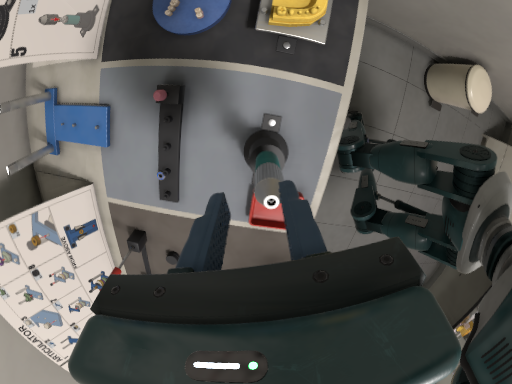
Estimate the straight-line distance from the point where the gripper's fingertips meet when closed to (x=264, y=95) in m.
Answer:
0.165

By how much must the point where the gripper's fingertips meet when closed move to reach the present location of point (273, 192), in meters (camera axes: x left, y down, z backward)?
(-0.015, -0.005, -0.014)

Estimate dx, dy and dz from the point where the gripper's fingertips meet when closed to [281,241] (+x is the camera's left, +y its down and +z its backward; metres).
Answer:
(-0.045, 0.080, -0.210)

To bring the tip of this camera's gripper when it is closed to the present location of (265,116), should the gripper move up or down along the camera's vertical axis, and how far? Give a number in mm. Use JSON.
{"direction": "up", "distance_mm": 102}

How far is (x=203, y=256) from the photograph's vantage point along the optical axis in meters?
0.093

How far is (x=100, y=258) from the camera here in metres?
0.364

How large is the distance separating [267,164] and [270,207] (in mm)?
51

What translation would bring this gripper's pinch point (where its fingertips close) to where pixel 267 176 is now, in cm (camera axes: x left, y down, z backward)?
(-1.1, -1.8, -2.7)

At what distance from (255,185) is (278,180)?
0.066 feet

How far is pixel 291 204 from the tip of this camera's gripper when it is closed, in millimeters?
43

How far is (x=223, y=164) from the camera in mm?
301

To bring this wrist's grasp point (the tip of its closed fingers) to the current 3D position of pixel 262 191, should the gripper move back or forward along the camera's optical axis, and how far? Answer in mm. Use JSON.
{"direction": "forward", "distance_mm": 18}

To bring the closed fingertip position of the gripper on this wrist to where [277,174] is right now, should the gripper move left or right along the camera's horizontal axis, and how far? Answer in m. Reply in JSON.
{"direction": "right", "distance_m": 0.020}

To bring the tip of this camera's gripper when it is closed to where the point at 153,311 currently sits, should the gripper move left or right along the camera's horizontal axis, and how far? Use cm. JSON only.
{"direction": "left", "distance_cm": 2.9}

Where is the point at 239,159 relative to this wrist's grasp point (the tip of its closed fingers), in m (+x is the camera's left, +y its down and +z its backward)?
(0.021, -0.050, -0.145)

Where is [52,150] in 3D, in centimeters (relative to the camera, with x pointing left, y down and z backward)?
(36.9, -7.5, -26.6)

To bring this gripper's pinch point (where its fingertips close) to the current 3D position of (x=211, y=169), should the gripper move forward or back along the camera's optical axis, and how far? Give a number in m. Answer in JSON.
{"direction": "forward", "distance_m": 0.152}

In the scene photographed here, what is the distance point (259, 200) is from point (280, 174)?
3.4 cm

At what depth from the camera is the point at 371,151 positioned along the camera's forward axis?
1.831ft

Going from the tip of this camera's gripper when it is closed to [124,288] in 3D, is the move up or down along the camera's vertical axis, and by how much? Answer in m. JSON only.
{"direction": "down", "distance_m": 0.030}
